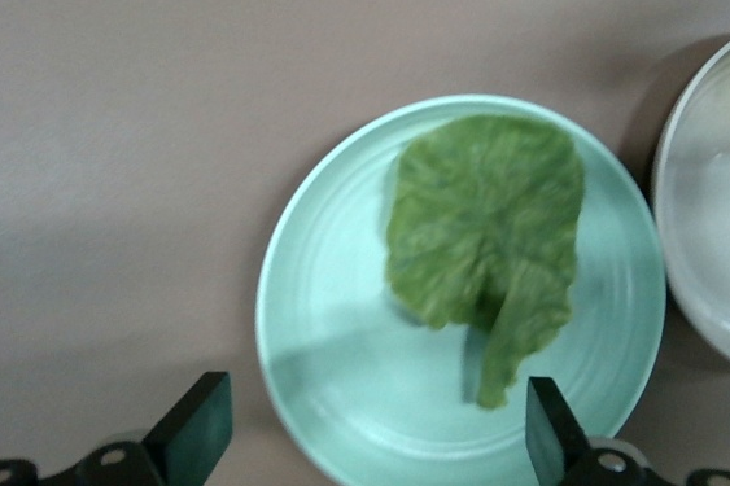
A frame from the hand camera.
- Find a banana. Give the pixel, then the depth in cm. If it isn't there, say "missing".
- missing
